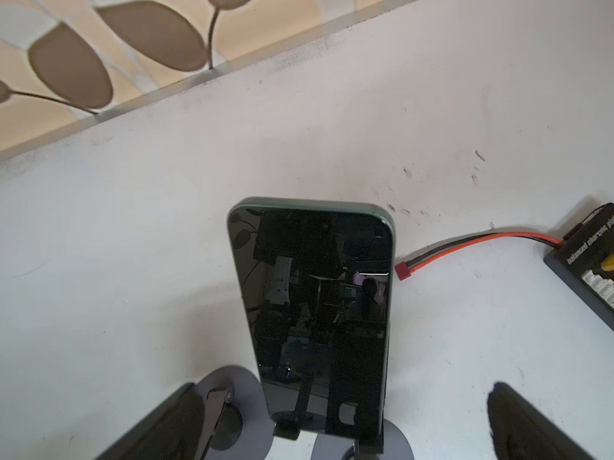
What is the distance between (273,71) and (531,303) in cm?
35.9

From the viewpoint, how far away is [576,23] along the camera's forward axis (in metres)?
0.28

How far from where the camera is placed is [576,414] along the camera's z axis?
197 millimetres

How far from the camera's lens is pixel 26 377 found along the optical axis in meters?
0.32

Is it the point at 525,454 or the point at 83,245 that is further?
the point at 83,245

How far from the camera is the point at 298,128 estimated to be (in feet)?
1.09

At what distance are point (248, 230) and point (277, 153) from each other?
21.5 centimetres

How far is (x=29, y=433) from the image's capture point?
305 mm

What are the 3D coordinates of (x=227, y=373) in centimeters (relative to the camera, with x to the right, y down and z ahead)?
(-7.1, 12.2, 27.3)

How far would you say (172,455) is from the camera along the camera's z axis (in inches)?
3.43

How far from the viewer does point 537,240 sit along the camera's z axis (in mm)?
233

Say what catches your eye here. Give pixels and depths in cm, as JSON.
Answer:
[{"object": "phone", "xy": [314, 296], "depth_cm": 13.8}]

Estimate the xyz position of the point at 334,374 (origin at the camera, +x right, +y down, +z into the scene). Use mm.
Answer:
(16, 74, 158)

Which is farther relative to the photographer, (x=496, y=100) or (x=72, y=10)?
(x=72, y=10)

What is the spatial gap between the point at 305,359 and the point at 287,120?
0.26 meters

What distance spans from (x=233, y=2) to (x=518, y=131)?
33.1 centimetres

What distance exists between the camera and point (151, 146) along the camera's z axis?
374mm

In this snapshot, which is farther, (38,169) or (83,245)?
(38,169)
